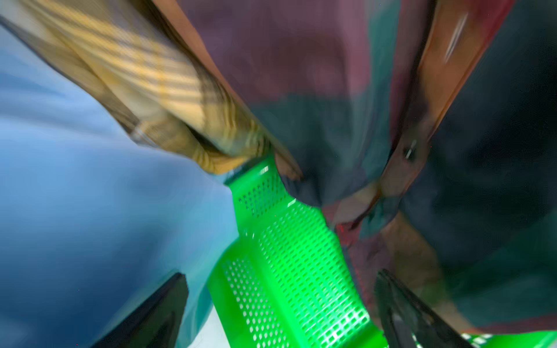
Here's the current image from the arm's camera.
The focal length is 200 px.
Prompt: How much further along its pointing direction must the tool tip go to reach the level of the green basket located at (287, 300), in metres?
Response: 0.112 metres

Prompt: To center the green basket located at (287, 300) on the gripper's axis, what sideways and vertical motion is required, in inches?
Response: 0.6 inches right, 7.9 inches down

